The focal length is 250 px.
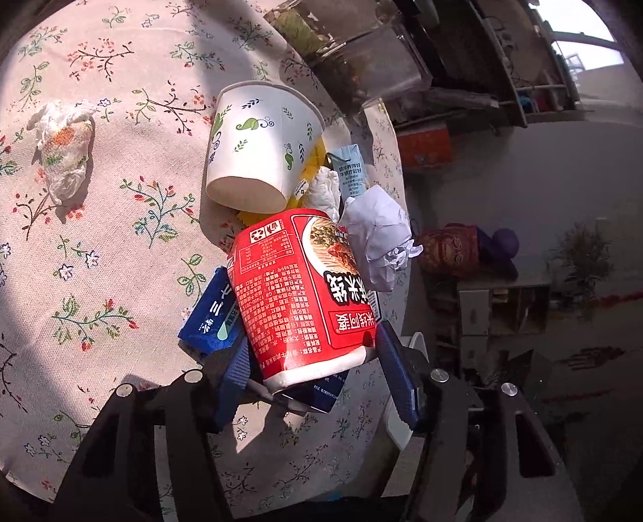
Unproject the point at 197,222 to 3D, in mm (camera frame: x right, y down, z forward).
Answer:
(-83, -26, 153)

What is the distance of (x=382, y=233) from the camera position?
17.9cm

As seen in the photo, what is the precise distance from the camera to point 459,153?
1155 mm

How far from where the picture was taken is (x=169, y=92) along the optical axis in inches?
5.00

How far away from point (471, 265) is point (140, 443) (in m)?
1.43

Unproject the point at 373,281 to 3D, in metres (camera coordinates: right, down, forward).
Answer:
(0.041, 0.016, 0.196)

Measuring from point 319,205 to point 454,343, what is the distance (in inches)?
69.98

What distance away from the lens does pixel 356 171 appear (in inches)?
9.22

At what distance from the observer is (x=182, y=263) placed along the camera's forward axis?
5.59 inches

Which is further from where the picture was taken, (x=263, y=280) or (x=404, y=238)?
(x=404, y=238)

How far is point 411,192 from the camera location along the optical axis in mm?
1317

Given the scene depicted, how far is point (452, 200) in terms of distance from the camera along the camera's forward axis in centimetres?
132.6

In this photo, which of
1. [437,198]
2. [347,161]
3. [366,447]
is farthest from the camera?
[437,198]

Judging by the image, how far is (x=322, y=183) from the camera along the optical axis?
210mm

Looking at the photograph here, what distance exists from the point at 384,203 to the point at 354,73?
0.22 metres

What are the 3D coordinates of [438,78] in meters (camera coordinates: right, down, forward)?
(0.150, -0.234, 0.231)

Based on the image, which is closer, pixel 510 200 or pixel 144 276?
pixel 144 276

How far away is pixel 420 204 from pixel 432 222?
0.15 m

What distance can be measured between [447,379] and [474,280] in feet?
4.85

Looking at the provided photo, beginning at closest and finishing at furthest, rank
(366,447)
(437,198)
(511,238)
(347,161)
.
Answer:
(347,161) < (366,447) < (511,238) < (437,198)

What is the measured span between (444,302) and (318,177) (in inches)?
59.31

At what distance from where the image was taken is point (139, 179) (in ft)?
0.39

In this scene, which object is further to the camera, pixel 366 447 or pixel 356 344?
pixel 366 447
